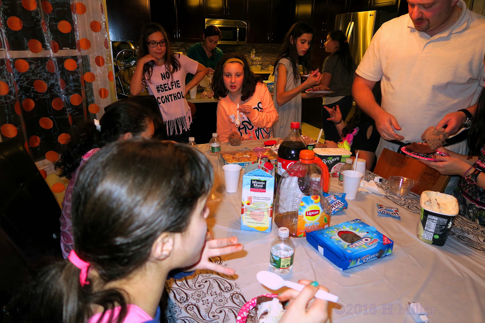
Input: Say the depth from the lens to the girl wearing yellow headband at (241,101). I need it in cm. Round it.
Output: Approximately 201 centimetres
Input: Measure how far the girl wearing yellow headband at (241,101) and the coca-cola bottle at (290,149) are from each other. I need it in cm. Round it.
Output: Approximately 91 centimetres
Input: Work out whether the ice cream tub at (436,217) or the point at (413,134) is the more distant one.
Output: The point at (413,134)
